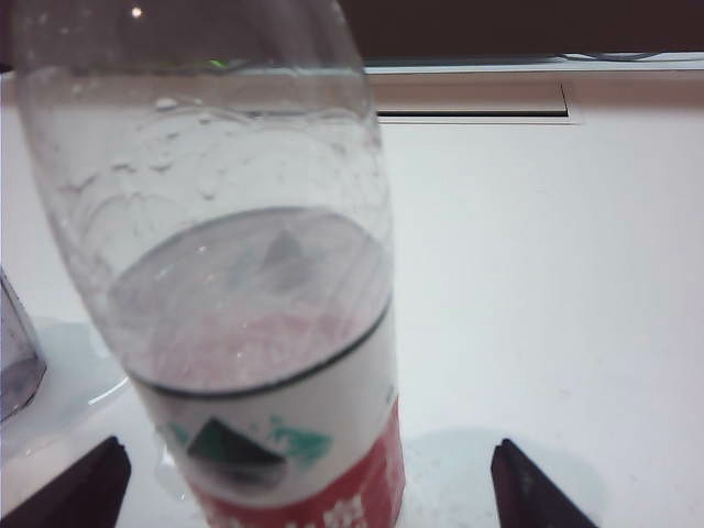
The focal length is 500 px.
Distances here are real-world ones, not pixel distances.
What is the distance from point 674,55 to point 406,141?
0.320 metres

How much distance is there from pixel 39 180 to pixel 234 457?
44.4cm

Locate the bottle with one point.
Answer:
(241, 275)

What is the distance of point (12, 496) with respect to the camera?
21.5 centimetres

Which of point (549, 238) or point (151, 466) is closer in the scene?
point (151, 466)

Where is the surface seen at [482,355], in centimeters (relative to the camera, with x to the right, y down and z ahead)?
(6.3, 4.7, 25.4)

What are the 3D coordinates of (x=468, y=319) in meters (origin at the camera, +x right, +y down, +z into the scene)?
(0.060, 0.032, 0.276)

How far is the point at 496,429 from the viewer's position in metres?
0.221

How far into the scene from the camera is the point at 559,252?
0.315 meters

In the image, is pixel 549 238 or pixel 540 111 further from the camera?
pixel 540 111

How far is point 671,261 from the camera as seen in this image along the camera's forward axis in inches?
11.75

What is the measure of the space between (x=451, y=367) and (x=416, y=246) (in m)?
0.105

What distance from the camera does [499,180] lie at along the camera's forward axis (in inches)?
15.41

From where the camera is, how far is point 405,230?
0.350 metres

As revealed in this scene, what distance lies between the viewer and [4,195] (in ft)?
1.471

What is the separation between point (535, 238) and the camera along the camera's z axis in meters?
0.330

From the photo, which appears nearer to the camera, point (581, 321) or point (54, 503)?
point (54, 503)

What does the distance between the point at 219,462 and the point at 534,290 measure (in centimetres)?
22.7
